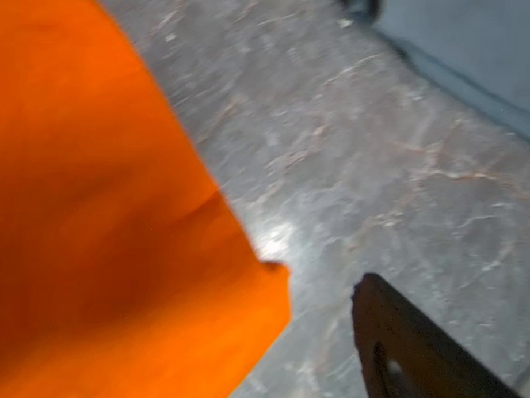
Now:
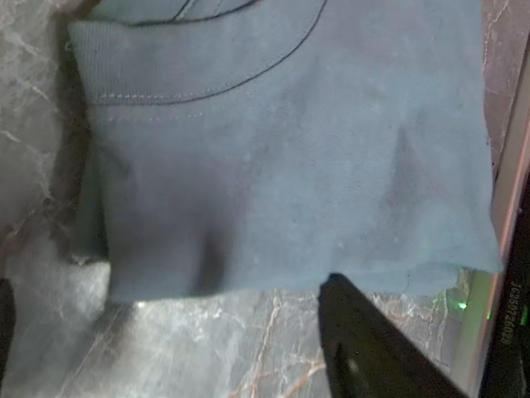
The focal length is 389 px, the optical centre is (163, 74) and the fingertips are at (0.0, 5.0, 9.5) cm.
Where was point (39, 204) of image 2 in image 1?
out of view
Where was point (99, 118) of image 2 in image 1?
out of view
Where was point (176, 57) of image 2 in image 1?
out of view
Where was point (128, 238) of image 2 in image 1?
out of view
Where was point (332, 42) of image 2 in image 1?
out of view
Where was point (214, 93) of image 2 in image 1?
out of view
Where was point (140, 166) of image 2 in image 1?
out of view
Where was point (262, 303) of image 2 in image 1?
[450, 110]
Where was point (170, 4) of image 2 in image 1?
out of view
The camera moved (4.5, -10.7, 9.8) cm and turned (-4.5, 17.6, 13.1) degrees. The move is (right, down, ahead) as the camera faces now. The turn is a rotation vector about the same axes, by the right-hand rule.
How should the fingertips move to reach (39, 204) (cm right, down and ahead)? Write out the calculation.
In image 1: out of view, so can't triangulate
Estimated depth ≈ 11.5 cm
Right of the camera ≈ -3.7 cm
Down from the camera ≈ 3.6 cm
From the fingertips = (right, down, depth) - fingertips = (-3.7, 3.6, 11.5) - (0.0, 5.0, 9.5) = (-3.7, -1.4, 2.0) cm
Between the fingers? no
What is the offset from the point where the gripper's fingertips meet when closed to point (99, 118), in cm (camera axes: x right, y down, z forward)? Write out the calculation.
In image 1: out of view, so can't triangulate
Estimated depth ≈ 10.8 cm
Right of the camera = (x - centre x) · depth / focal length = (99 - 163) · 10.8 / 389 = -1.8 cm
Down from the camera = (y - centre y) · depth / focal length = (118 - 74) · 10.8 / 389 = 1.2 cm
From the fingertips = (right, down, depth) - fingertips = (-1.8, 1.2, 10.8) - (0.0, 5.0, 9.5) = (-1.8, -3.8, 1.3) cm
Between the fingers? no
